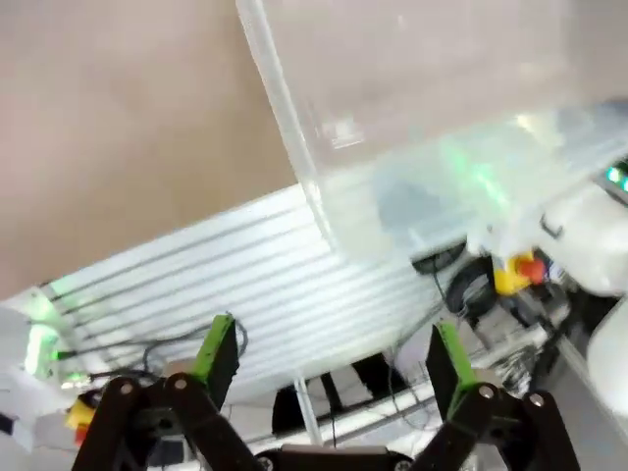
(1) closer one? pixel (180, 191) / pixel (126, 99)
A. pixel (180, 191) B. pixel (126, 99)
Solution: B
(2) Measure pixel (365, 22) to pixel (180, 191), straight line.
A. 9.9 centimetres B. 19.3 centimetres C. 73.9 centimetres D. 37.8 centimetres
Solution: B
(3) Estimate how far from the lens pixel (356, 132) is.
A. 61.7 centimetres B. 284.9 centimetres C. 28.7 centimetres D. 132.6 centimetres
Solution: C
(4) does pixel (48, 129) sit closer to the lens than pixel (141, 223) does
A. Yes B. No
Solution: A
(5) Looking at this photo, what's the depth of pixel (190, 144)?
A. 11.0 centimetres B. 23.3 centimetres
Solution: B
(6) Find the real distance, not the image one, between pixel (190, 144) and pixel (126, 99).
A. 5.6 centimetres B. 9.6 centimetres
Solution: A
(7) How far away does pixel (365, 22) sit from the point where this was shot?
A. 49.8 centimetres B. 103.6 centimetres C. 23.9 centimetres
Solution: C
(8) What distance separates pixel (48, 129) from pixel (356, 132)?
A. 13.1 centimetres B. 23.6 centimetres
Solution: B
